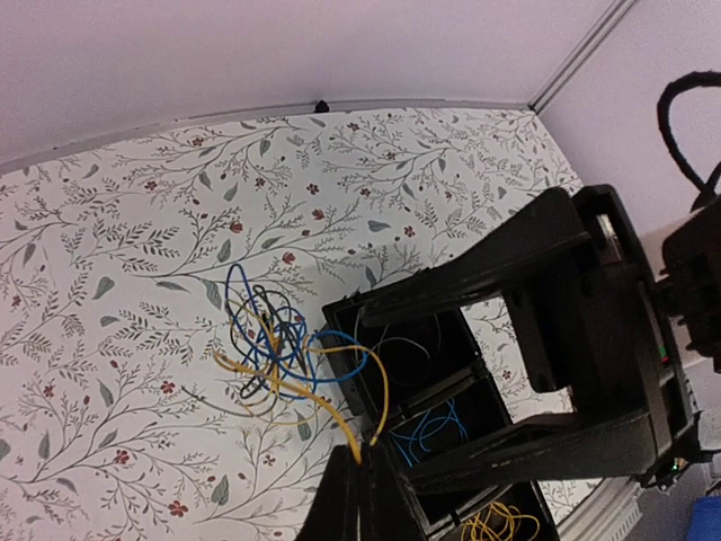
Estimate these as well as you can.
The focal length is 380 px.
**Say the depth of pixel (527, 425).
Options: 8.5 centimetres | 5.1 centimetres | 23.2 centimetres | 14.0 centimetres**
14.0 centimetres

**Depth of pixel (77, 482) from the viewer?
Options: 27.2 centimetres | 49.1 centimetres**
27.2 centimetres

**How far off is pixel (605, 108) from pixel (250, 310)?
Options: 759.8 centimetres | 361.7 centimetres | 172.2 centimetres | 82.0 centimetres**
82.0 centimetres

